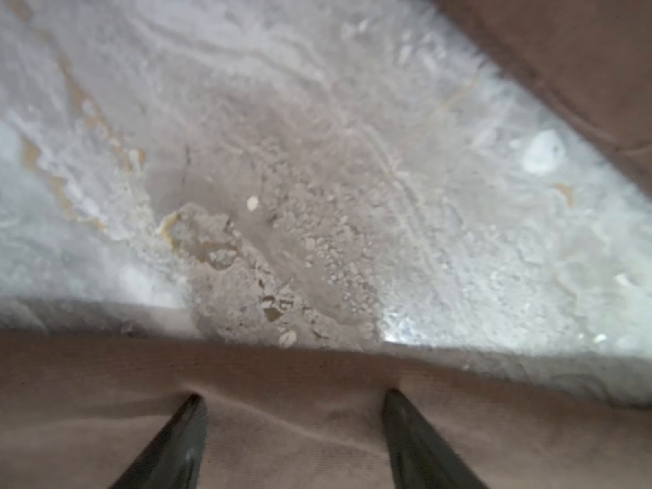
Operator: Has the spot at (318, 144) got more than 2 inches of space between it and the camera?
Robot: Yes.
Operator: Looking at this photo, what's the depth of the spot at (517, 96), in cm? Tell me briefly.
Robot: Seen from the camera, the spot at (517, 96) lies at a depth of 7.4 centimetres.
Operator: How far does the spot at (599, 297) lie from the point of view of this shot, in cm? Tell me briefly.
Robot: The z-distance from the camera to the spot at (599, 297) is 10.0 centimetres.
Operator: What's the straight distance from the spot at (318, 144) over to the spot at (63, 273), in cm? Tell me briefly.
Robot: The distance from the spot at (318, 144) to the spot at (63, 273) is 8.0 centimetres.
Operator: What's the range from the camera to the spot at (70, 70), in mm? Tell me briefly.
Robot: From the viewpoint of this photo, the spot at (70, 70) is 56 millimetres away.
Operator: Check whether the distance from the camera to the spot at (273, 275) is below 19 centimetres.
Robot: Yes.
